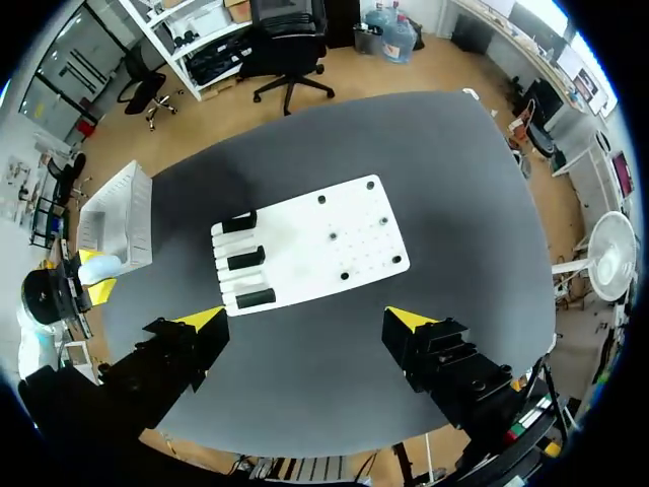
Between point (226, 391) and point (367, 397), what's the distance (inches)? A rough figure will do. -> around 10 in
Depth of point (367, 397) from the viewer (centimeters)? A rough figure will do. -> around 26 cm
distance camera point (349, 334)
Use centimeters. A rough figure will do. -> around 29 cm
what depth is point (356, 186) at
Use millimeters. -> around 331 mm
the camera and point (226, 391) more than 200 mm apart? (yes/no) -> yes
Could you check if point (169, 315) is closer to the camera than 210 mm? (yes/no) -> no
